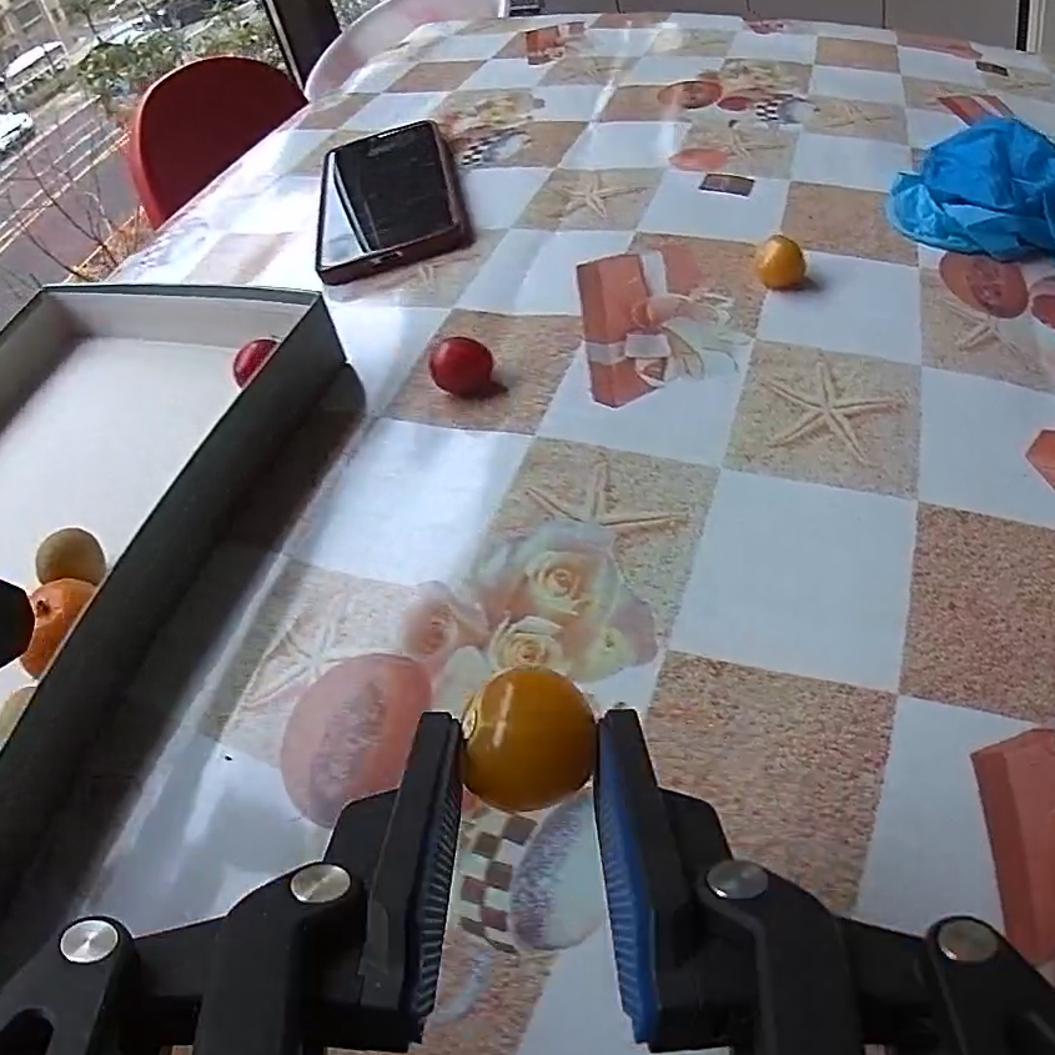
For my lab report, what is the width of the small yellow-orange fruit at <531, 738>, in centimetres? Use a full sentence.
The width across the small yellow-orange fruit at <531, 738> works out to 2.0 centimetres.

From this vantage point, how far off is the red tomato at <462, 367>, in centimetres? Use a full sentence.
Measured from the camera, the red tomato at <462, 367> is 26.5 centimetres away.

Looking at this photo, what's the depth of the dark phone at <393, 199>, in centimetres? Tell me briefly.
The depth of the dark phone at <393, 199> is 36.9 centimetres.

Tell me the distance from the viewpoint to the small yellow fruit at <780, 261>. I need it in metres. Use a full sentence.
The range from the camera to the small yellow fruit at <780, 261> is 0.272 metres.

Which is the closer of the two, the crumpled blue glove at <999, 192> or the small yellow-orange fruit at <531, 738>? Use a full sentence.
Of the small yellow-orange fruit at <531, 738> and the crumpled blue glove at <999, 192>, the one nearer the lens is the small yellow-orange fruit.

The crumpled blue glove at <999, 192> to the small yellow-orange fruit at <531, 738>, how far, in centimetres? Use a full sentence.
The straight-line distance between the crumpled blue glove at <999, 192> and the small yellow-orange fruit at <531, 738> is 31.1 centimetres.

